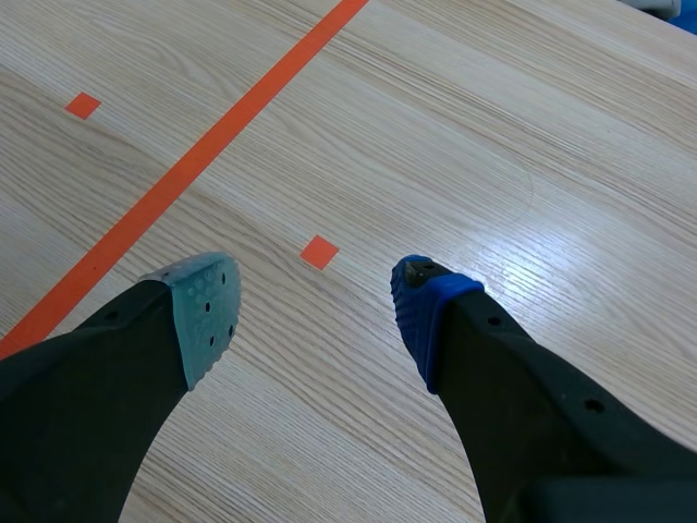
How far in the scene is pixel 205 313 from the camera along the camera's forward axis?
0.405 ft

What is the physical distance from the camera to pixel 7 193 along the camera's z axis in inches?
11.36

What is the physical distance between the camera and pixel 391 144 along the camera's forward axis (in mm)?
335

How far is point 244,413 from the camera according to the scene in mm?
251

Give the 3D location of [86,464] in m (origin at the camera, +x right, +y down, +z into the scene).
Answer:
(-0.051, 0.039, 0.080)

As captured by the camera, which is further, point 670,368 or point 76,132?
point 76,132

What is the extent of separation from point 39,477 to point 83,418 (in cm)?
1.2

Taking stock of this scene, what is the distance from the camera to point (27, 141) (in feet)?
1.00

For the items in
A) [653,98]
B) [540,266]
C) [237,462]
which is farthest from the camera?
[653,98]

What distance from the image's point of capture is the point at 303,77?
352mm

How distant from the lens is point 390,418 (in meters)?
0.26

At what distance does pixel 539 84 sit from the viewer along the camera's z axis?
1.228 feet

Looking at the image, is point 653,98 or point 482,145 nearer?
point 482,145

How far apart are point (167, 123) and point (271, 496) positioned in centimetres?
26.9

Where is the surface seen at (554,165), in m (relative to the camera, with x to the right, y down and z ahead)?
(0.161, -0.076, 0.342)

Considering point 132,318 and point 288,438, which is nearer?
point 132,318

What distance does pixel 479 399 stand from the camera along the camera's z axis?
0.322 feet

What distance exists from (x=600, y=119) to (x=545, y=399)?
1.221ft

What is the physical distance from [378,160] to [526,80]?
0.541ft

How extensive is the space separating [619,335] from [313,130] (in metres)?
0.27

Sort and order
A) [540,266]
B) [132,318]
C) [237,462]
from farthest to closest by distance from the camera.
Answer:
[540,266] → [237,462] → [132,318]

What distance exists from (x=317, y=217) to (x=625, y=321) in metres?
0.23

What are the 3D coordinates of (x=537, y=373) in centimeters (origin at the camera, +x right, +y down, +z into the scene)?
(3.4, 2.1, 7.9)
